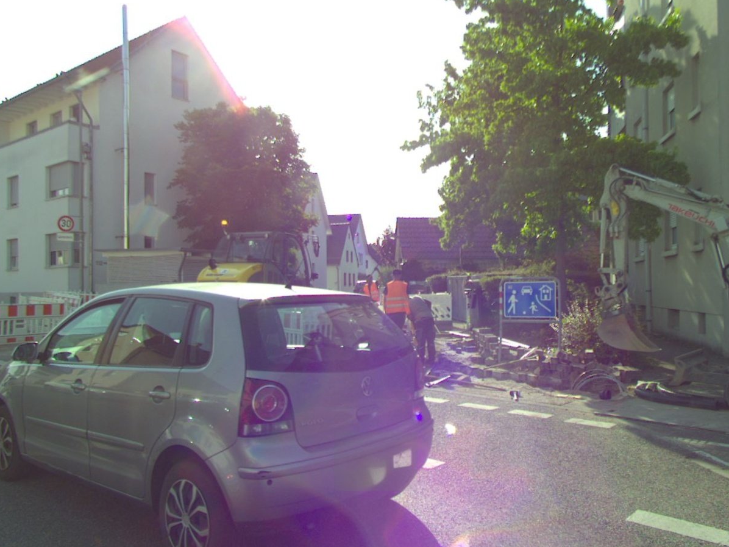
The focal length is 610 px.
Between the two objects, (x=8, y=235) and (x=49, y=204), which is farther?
(x=8, y=235)

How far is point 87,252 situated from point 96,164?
3520mm

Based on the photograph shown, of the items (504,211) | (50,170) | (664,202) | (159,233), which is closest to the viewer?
(664,202)

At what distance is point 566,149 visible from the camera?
13.8 m

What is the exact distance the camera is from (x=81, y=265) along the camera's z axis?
2248 cm

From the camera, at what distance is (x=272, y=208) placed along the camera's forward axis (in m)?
26.3

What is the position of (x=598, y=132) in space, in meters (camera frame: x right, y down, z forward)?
(4.83, -2.83, 12.54)

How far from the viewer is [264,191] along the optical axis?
25.0m

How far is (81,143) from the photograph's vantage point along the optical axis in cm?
2259

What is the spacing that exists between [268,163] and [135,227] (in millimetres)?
6314

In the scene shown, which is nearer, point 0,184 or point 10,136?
point 0,184

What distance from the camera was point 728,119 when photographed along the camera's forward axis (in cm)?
1135

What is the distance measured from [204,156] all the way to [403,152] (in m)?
11.8

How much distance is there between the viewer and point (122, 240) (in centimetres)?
2568

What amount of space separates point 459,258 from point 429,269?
1.57 m

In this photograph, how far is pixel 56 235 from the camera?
80.4 feet

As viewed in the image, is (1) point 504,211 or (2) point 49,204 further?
(2) point 49,204

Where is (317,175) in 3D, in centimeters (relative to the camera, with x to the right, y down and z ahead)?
(-210, -430, 2741)

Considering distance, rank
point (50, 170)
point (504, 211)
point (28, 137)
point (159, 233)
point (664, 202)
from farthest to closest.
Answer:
point (28, 137) → point (159, 233) → point (50, 170) → point (504, 211) → point (664, 202)

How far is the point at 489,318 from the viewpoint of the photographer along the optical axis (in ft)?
52.4

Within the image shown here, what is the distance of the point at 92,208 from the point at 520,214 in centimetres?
1830

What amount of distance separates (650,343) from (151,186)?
23.4 metres

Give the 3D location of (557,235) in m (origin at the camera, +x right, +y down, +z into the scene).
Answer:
(4.62, -0.89, 14.53)
